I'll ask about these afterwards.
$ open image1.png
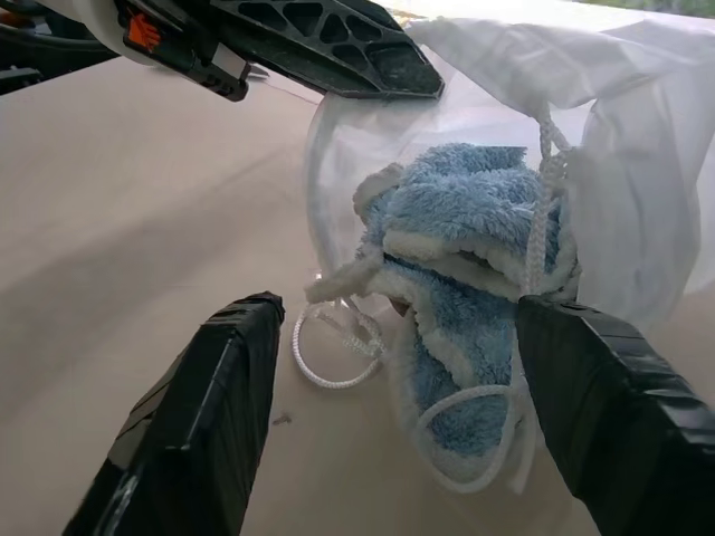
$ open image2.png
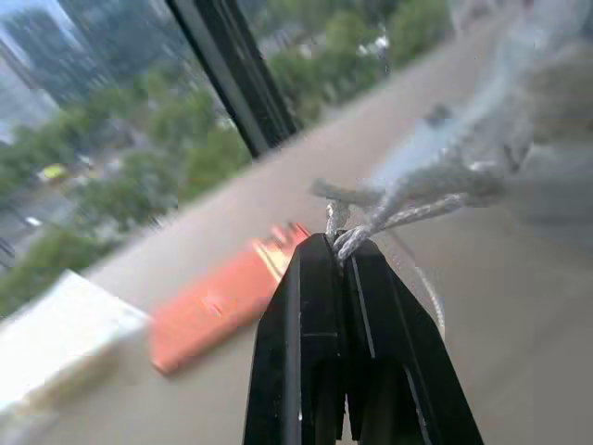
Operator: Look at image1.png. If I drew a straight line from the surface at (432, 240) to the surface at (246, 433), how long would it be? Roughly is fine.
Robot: 8 cm
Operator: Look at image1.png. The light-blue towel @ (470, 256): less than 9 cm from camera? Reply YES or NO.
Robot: NO
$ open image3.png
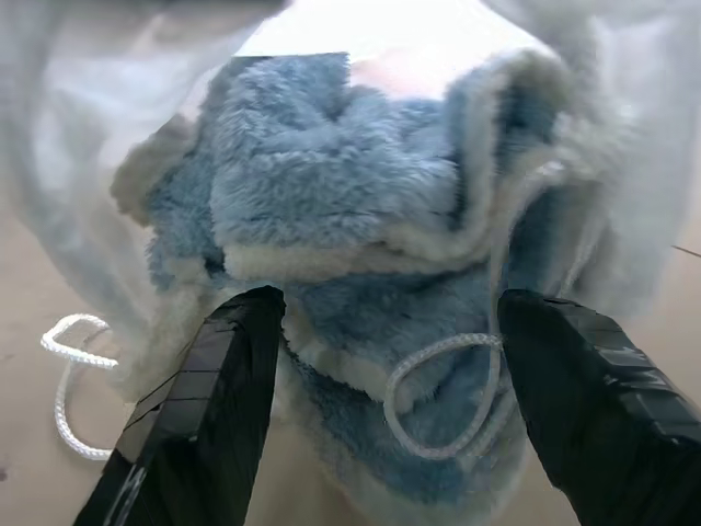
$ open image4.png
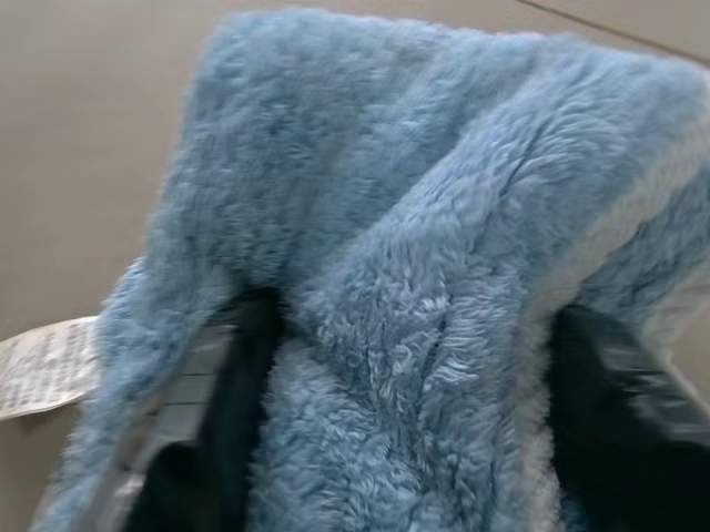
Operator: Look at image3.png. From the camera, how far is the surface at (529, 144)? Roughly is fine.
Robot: 8 cm
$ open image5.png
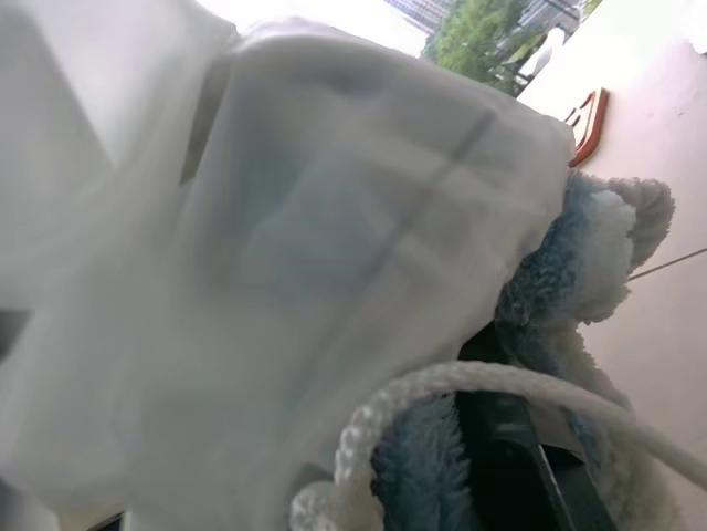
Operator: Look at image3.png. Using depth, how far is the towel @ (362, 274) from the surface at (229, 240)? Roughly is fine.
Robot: 3 cm
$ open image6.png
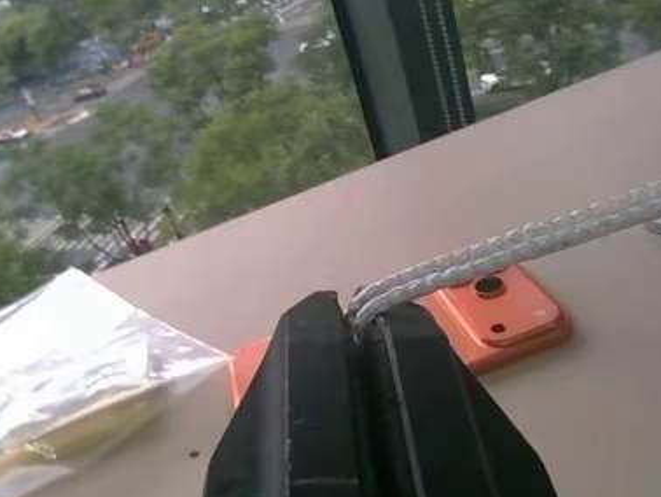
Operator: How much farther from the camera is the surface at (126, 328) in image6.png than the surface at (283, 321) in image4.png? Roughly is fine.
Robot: 35 cm
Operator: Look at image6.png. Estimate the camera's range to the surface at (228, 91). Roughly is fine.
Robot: 114 cm
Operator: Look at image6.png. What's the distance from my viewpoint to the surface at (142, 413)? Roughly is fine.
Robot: 37 cm
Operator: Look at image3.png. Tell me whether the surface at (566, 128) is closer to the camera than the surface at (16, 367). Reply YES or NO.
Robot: YES
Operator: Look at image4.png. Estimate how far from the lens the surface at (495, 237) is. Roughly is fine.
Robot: 7 cm
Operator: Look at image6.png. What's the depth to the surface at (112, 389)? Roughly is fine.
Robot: 38 cm
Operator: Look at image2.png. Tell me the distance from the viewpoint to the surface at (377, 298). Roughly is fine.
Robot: 7 cm
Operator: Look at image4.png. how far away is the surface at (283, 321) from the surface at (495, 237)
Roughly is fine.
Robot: 5 cm
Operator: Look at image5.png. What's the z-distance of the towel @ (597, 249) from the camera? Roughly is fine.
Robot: 8 cm
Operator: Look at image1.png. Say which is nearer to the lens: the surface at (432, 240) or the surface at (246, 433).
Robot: the surface at (246, 433)
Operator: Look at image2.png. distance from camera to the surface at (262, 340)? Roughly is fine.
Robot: 6 cm
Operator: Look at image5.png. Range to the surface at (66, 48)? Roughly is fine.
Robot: 10 cm
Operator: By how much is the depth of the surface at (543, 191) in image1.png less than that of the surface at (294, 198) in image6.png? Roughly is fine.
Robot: 48 cm
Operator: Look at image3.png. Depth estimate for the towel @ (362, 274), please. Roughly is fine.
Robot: 9 cm
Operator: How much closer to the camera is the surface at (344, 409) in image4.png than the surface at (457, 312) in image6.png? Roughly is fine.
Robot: 28 cm
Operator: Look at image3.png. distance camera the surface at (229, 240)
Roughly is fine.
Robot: 9 cm
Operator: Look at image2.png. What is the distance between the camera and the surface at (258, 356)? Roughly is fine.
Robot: 6 cm
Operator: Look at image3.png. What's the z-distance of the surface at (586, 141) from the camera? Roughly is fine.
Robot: 8 cm
